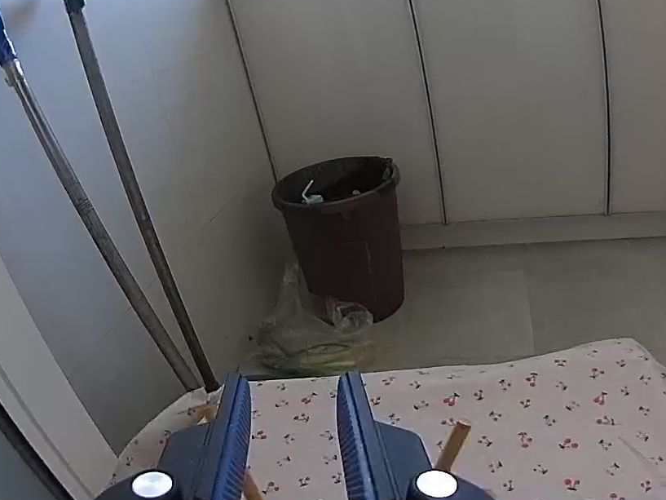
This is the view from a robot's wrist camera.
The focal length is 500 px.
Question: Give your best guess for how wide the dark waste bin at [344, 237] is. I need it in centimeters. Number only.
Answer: 21.4

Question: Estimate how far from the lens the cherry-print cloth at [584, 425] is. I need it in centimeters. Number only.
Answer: 38.9

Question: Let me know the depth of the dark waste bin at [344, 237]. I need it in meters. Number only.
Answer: 0.936

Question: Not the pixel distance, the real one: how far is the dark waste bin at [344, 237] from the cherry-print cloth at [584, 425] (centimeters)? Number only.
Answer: 60.7

